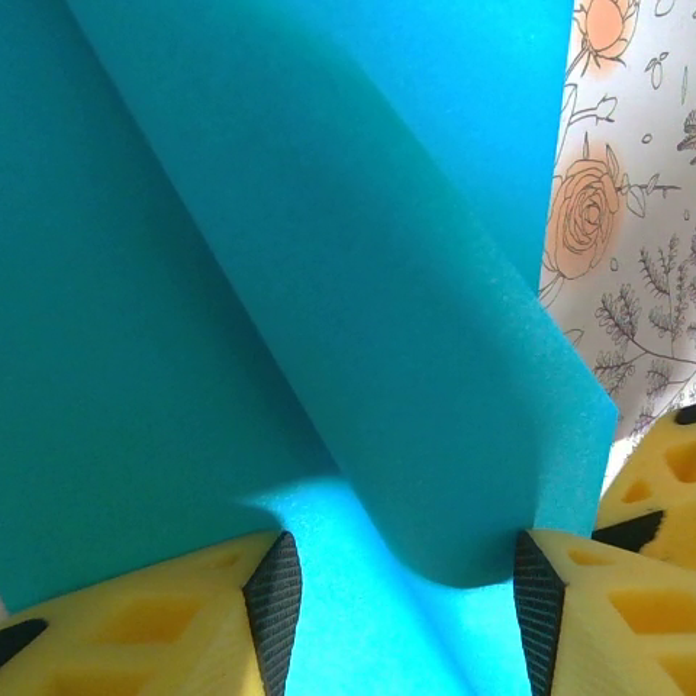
In which lateral direction, left or right, does the paper at x=215, y=218 sit relative to the gripper? left
need the TCP aimed at the paper at x=215, y=218, camera frame up or down? up
